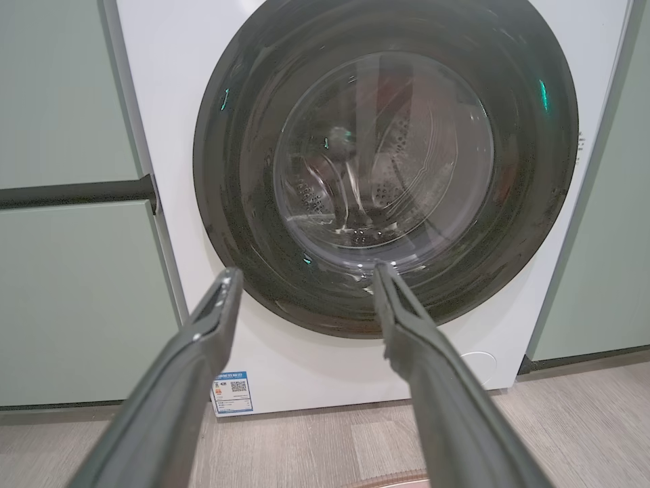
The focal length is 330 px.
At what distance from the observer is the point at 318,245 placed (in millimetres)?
503

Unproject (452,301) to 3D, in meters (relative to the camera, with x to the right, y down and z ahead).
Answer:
(0.198, 0.089, 0.513)

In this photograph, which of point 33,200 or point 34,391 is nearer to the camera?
point 33,200

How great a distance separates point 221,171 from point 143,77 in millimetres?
132

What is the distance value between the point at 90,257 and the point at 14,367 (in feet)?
0.998

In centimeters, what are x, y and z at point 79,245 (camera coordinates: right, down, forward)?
(-35.7, 0.1, 46.6)

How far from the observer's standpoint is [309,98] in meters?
0.406

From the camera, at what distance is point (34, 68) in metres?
0.365

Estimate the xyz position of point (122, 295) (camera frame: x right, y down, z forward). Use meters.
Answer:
(-0.319, 0.080, 0.508)

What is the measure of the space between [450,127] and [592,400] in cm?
69.1

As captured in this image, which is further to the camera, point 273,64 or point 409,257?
point 409,257

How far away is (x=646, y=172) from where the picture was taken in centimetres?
51.8

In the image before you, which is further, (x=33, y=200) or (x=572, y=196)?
(x=572, y=196)

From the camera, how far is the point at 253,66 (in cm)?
35.6

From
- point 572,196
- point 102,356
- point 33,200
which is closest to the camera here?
point 33,200

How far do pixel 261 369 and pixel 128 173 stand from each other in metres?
0.384

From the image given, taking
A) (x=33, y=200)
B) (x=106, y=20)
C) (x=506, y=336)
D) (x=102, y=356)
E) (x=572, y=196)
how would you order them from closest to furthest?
(x=106, y=20)
(x=33, y=200)
(x=572, y=196)
(x=102, y=356)
(x=506, y=336)

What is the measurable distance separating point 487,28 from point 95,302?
2.135ft

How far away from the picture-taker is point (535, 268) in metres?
0.548

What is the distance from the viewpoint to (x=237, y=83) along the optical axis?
0.360 meters

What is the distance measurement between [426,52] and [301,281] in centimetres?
32.8

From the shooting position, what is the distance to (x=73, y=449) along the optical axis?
0.615m

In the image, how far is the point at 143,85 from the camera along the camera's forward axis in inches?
14.75
